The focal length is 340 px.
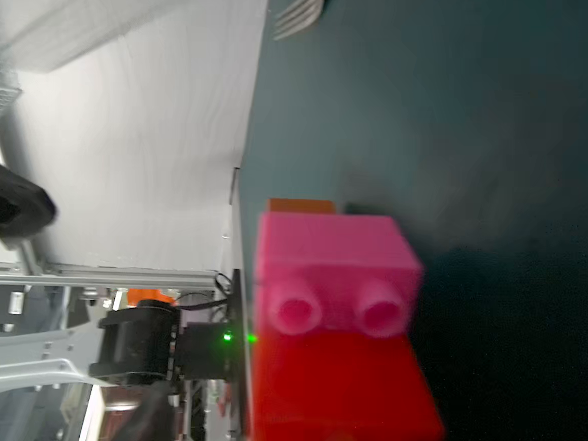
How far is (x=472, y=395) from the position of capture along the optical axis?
0.091 m

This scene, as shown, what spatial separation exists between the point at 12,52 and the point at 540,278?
0.677 meters

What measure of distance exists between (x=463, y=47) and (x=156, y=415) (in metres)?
0.120

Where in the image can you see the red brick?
(337, 411)

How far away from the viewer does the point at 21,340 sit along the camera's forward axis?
1.149 feet

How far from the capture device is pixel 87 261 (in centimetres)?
79.7

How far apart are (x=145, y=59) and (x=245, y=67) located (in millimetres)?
161

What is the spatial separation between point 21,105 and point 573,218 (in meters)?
0.717

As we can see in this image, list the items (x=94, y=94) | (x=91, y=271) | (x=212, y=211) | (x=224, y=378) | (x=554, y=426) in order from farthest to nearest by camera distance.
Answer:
(x=91, y=271)
(x=212, y=211)
(x=94, y=94)
(x=224, y=378)
(x=554, y=426)

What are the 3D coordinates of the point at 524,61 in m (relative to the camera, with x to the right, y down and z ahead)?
(0.052, -0.034, 0.082)

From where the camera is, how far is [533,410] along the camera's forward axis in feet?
0.252

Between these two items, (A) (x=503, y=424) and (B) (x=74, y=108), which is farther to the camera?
(B) (x=74, y=108)

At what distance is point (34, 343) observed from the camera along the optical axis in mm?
350

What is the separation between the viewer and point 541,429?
75 mm

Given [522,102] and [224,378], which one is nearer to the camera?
[522,102]

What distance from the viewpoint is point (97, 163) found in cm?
62.4

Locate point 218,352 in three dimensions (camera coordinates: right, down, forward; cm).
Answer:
(-8.7, 13.9, 38.1)

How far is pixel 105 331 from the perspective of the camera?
13.69 inches
